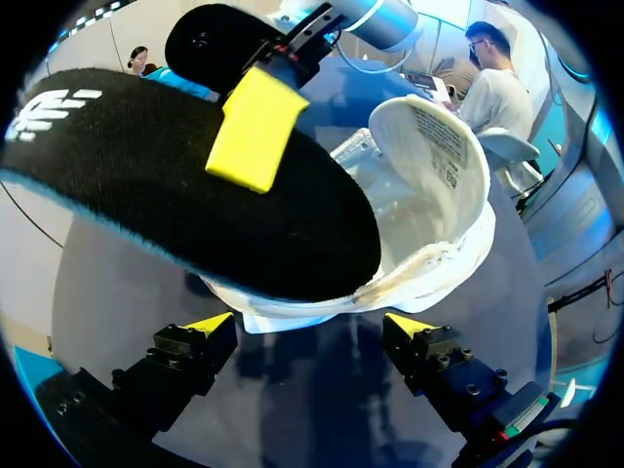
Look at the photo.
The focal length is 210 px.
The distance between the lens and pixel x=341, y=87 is 414mm.
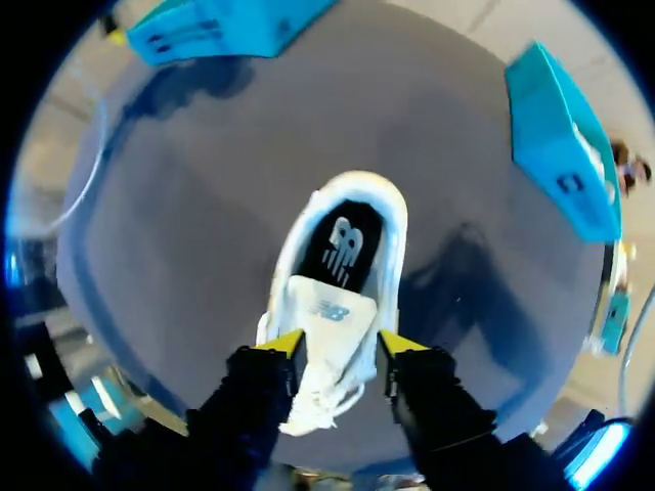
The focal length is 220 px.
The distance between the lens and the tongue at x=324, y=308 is 146mm.
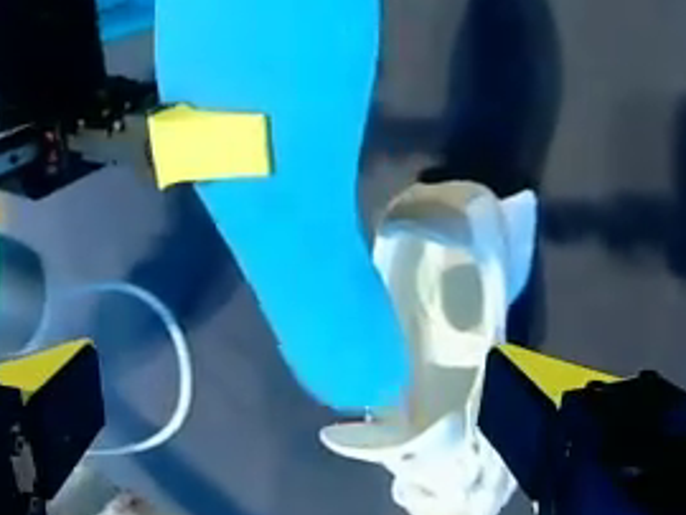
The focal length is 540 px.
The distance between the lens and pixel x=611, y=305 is 343mm.
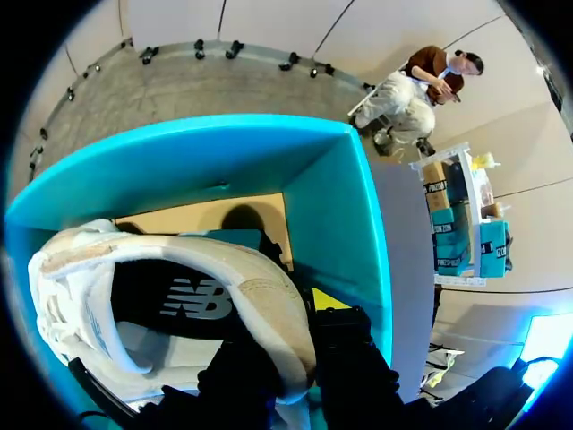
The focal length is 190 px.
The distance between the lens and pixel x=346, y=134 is 96mm.
